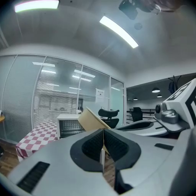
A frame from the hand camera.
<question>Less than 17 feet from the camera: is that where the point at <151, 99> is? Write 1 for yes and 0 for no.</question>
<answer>1</answer>
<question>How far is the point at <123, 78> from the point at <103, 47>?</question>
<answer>5.4 feet</answer>
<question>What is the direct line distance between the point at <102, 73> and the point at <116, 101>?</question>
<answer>3.9 feet</answer>
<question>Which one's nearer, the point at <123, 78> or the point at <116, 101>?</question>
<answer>the point at <116, 101></answer>
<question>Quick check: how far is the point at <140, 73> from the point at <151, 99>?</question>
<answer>8.9 feet</answer>
